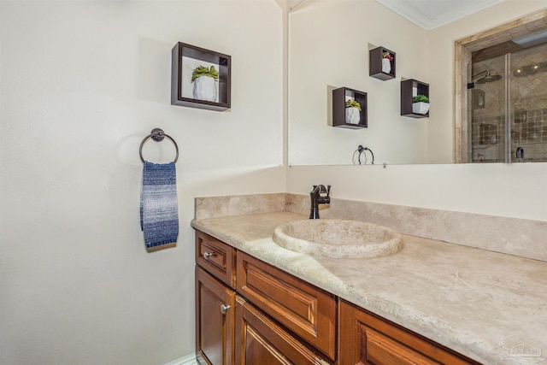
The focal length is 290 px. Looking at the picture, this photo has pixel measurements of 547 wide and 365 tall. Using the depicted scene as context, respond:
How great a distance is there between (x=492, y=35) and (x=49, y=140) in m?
1.63

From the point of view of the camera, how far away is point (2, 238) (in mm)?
1052

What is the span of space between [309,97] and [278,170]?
1.54 feet

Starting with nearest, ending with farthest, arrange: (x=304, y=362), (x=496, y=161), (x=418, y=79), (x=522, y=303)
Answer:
(x=522, y=303) → (x=304, y=362) → (x=496, y=161) → (x=418, y=79)

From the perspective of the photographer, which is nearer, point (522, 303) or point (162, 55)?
point (522, 303)

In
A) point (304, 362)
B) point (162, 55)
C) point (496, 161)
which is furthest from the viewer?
point (162, 55)

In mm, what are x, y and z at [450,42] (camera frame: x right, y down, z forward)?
(643, -508, 1040)

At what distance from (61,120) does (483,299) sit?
1.46 metres

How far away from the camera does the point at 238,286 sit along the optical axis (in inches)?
42.6

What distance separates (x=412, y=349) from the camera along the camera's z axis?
541 mm

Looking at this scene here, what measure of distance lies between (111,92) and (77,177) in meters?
0.39

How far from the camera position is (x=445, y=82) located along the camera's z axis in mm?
1047

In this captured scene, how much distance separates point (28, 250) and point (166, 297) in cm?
59

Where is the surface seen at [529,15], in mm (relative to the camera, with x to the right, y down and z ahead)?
(763, -497, 855)

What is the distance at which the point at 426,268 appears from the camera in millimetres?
752

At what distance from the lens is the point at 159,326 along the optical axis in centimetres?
138

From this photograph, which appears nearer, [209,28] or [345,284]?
[345,284]

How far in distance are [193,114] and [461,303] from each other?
1308 mm

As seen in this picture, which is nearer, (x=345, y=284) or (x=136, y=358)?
(x=345, y=284)

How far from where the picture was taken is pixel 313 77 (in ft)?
5.45

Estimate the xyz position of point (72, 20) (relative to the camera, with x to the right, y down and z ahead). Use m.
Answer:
(-0.81, -0.65, 1.16)

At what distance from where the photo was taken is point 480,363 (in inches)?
17.6

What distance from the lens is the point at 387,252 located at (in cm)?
85
